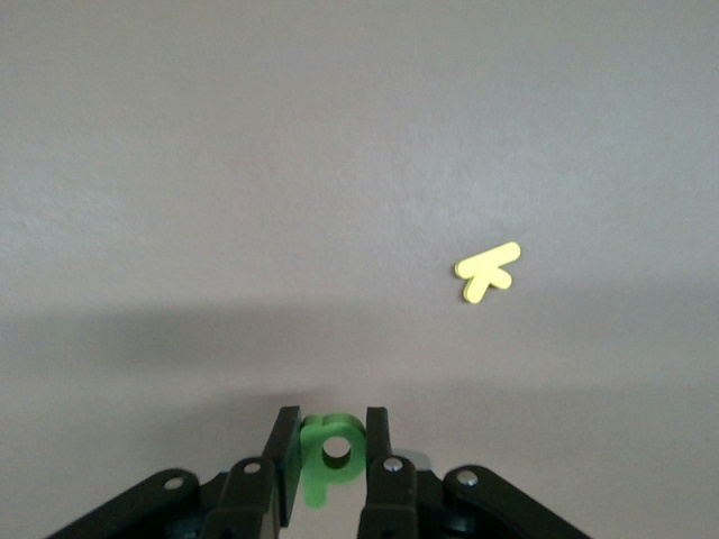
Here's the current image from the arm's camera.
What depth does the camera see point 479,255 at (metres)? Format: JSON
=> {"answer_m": 0.218}
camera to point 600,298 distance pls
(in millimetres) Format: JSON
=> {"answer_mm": 229}
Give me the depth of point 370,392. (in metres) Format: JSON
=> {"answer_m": 0.224}
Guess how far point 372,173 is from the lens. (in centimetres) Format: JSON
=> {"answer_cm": 22.2}
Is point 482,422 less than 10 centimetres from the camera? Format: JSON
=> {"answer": false}
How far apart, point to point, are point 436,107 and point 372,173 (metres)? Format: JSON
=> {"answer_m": 0.048}
